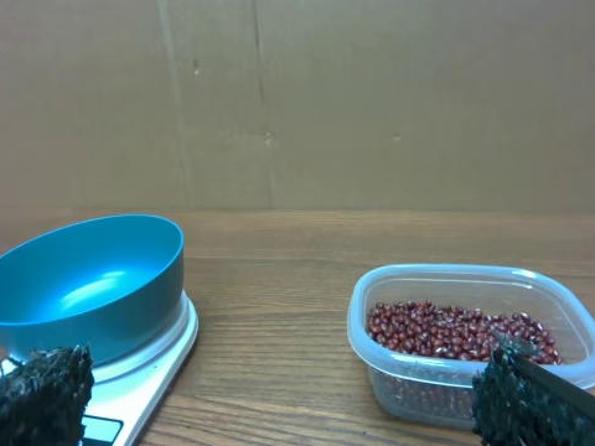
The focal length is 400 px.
**by how far is the white scale at (151,371) above or below the gripper axis in the wrist cam image
Use cm. Answer in JSON. Count up as positive.**
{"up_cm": -17.1}

**How far would my fingertips travel in a straight line to get to the bright blue bowl at (77,290)? Use cm. Answer in JSON.**
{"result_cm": 36.3}

**Depth of the white scale at (151,371) from the viewer? Use cm. Answer in JSON.**
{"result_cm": 32.1}

**Sideways adjustment for the white scale at (151,371)? Use cm. Answer in JSON. Use signs: + is right.**
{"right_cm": -11.2}

